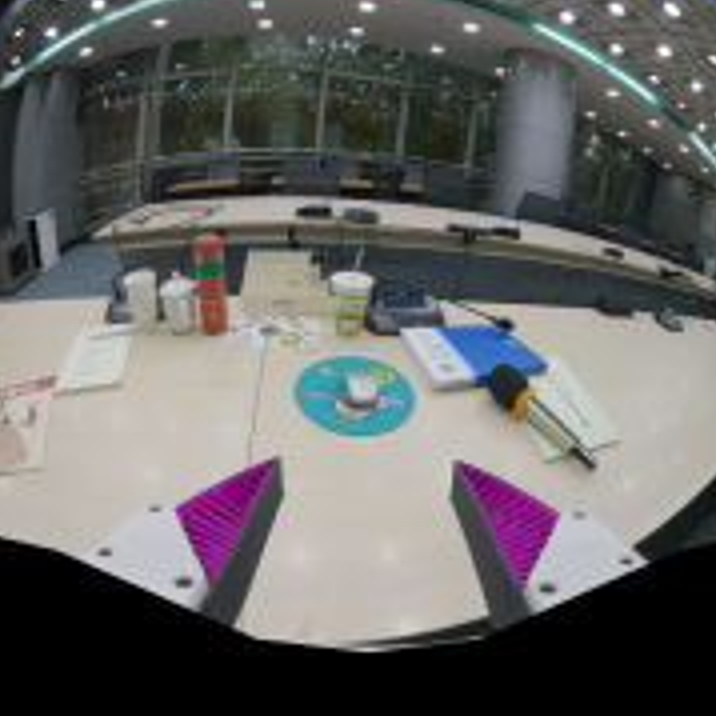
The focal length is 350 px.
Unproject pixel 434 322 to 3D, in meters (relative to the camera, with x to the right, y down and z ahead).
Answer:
(0.191, -0.090, 0.867)

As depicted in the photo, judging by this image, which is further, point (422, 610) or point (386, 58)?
point (386, 58)

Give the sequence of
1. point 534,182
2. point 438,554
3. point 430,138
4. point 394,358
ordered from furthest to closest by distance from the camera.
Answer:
point 430,138 → point 534,182 → point 394,358 → point 438,554

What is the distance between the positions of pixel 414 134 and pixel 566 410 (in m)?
5.576

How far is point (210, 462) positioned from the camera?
18.56 inches

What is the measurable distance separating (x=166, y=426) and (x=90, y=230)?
18.453ft

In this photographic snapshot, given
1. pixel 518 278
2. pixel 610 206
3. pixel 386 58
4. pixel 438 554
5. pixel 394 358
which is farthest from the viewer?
pixel 610 206

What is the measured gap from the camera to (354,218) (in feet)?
5.913

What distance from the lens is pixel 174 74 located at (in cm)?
324.1

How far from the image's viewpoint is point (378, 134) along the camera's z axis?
15.350 feet

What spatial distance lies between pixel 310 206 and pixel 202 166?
12.220 feet

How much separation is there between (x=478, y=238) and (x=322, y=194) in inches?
58.59

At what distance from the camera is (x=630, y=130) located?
159.39 inches

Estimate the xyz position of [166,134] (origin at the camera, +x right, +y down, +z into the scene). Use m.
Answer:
(-2.938, -3.283, 3.826)

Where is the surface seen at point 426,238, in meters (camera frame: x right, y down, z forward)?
(0.389, -0.686, 1.904)

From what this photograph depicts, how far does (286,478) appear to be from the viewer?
1.539 ft

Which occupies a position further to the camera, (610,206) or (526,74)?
(610,206)

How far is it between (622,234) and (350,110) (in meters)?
4.231

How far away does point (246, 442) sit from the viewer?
51.5cm

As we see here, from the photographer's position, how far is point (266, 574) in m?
0.341

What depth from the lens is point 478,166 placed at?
5.151m

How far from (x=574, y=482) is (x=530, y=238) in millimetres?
2138

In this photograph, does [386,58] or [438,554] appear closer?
[438,554]
